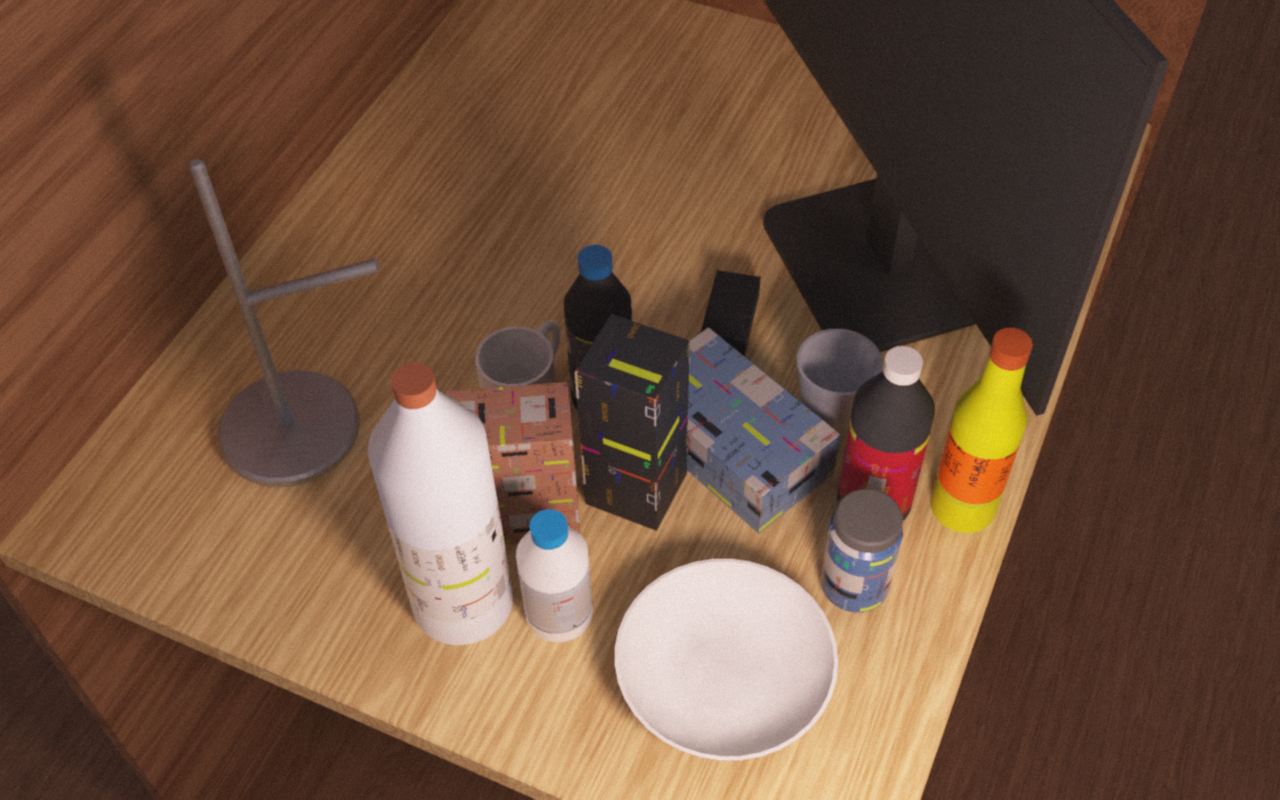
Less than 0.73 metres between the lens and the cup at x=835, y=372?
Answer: No.
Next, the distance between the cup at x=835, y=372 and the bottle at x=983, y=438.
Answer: Approx. 0.22 metres.
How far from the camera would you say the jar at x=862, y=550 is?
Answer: Approx. 1.14 metres.
